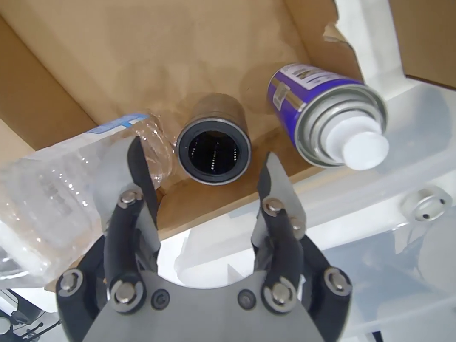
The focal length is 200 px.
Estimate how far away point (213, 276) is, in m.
0.190
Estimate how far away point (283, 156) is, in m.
0.164
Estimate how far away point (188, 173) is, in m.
0.145
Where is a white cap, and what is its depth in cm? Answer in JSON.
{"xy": [352, 139], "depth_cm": 7.6}
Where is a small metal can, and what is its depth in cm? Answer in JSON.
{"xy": [333, 119], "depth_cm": 8.3}
